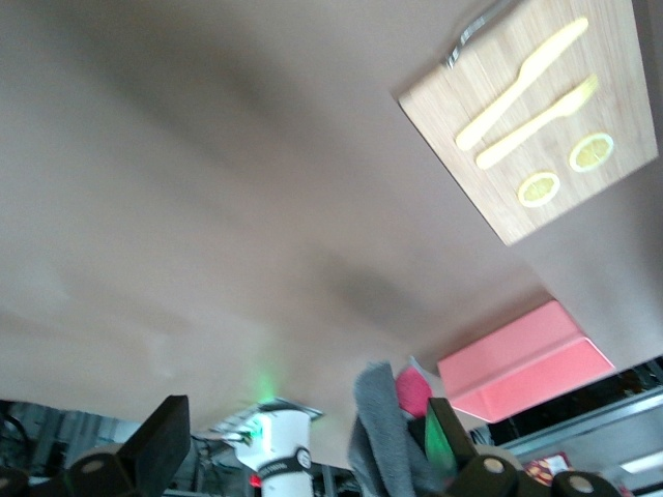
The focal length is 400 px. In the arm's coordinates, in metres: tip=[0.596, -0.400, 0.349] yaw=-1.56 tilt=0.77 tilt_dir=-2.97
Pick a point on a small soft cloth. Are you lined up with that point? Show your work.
Small soft cloth: at (395, 450)
Going straight down, the gripper lands at: (264, 51)
Offset right in the picture ≈ 0.065 m
Offset up in the picture ≈ -0.217 m
Picture right, in the arm's axes = (cos(yaw), sin(yaw)) = (cos(-1.56), sin(-1.56)) = (0.011, -1.000)
Picture up, in the arm's axes = (-sin(yaw), cos(yaw)) = (1.000, 0.011)
Move = offset right × picture right + offset up × picture up = 0.065 × (0.011, -1.000) + (-0.217) × (1.000, 0.011) = (-0.216, -0.067) m
New position = tip + move = (0.596, -0.400) + (-0.216, -0.067) = (0.380, -0.467) m
Length of the move = √((-0.216)² + (-0.067)²) = 0.226 m
Lined up (within 0.02 m)? 0.226 ≥ 0.02, so no
